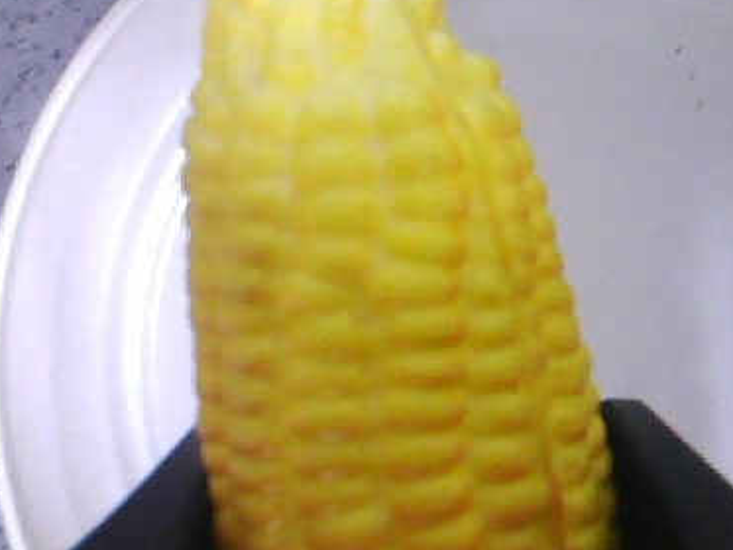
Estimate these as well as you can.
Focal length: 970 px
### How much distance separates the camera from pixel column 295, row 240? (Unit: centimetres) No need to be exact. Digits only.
9

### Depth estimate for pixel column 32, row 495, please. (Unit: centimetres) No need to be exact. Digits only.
20

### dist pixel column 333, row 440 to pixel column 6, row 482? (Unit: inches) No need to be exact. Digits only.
5

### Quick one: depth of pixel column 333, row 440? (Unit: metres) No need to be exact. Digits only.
0.09

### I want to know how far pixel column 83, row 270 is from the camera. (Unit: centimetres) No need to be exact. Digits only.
19

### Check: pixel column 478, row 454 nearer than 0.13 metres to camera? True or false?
True

